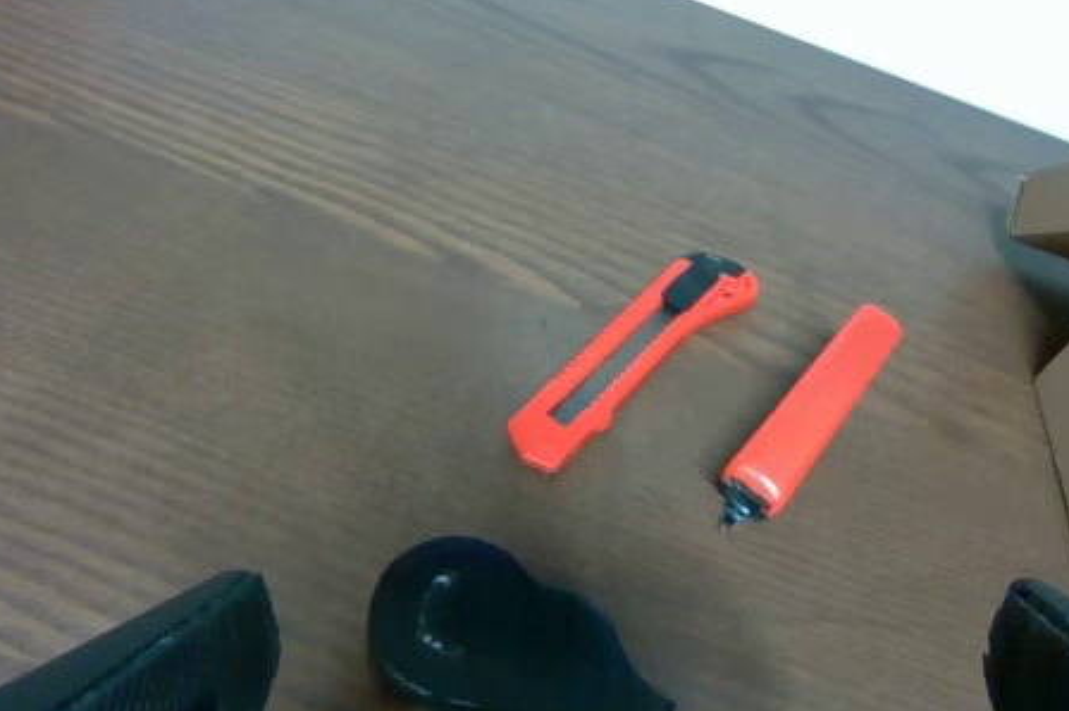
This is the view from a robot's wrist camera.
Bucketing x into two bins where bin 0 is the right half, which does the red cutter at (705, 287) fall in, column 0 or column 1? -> column 0
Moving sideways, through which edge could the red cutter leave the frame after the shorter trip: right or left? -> right
